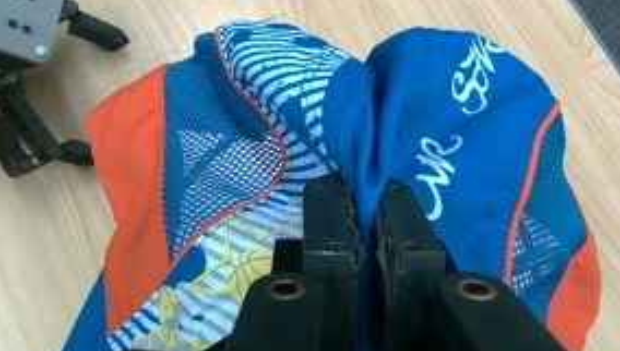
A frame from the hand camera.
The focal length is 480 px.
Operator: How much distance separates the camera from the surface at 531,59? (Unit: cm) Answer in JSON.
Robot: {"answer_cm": 43.5}
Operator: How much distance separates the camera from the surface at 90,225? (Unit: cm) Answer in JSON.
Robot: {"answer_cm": 35.2}
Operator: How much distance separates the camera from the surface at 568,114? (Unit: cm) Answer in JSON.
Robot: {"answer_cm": 42.3}
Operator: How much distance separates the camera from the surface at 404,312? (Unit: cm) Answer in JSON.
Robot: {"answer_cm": 7.7}
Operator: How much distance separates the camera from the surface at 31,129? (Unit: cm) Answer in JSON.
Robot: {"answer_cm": 30.9}
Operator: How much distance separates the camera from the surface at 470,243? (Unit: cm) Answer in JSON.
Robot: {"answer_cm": 12.2}
